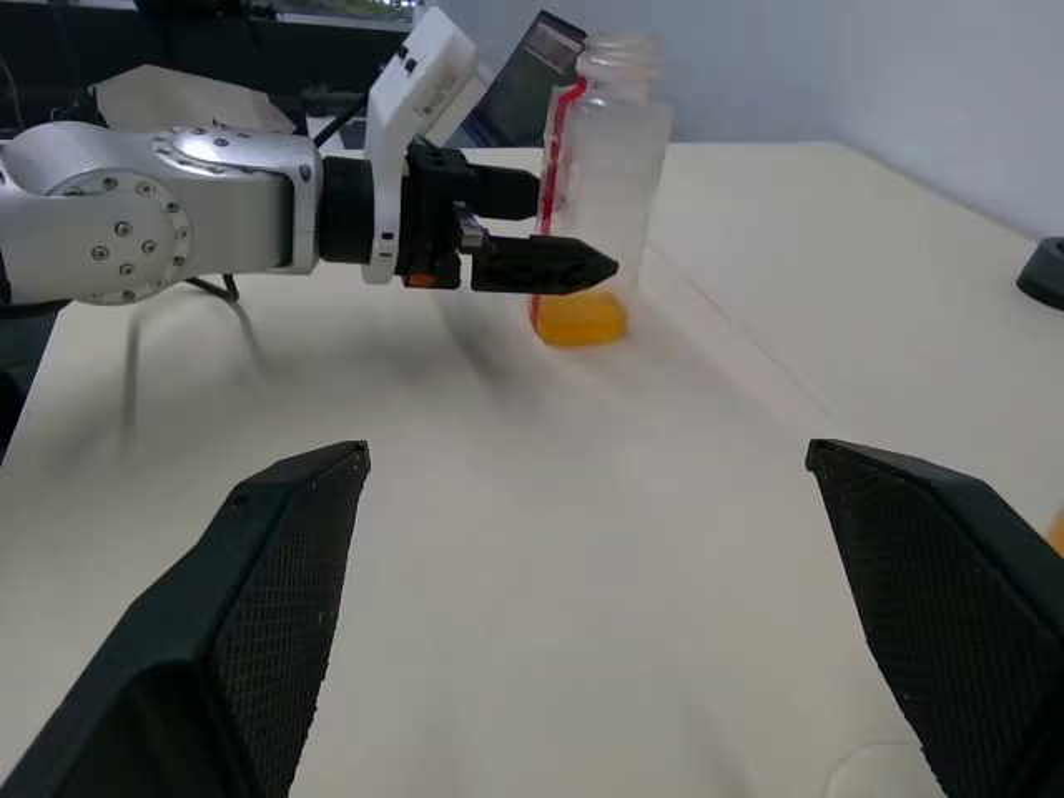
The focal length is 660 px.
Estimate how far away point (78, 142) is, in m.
0.246
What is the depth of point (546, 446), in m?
0.311
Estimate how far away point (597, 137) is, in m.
0.323
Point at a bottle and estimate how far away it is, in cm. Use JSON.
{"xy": [600, 183], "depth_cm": 34.1}
